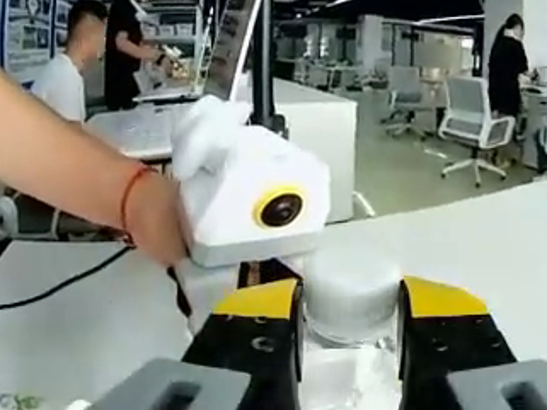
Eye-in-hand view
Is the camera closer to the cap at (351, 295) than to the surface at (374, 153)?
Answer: yes
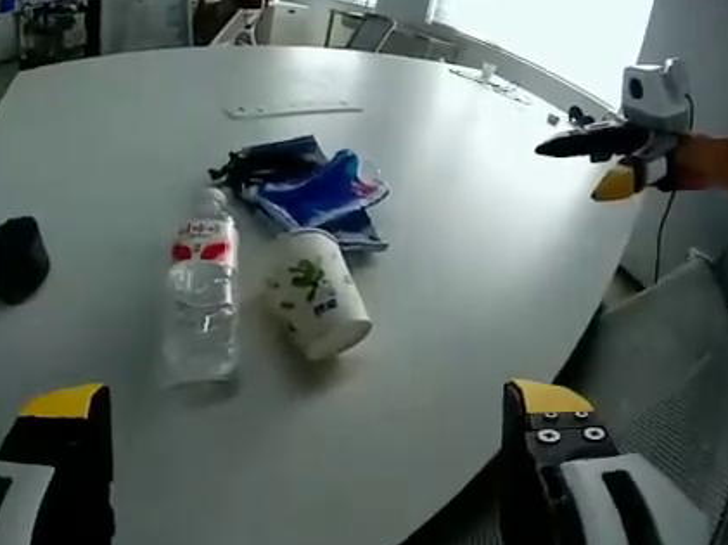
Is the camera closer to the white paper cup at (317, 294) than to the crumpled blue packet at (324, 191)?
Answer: yes
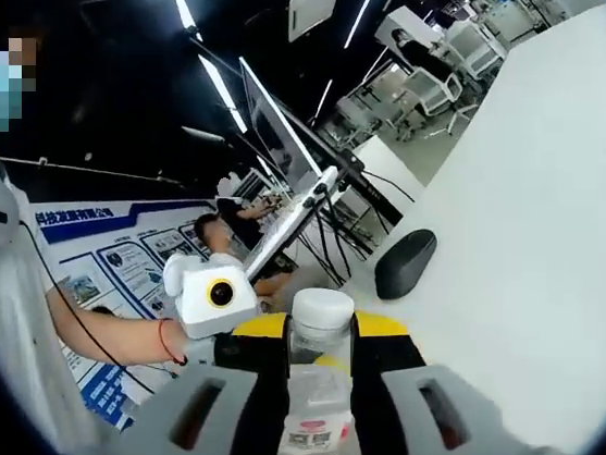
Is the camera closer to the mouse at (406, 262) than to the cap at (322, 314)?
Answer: no
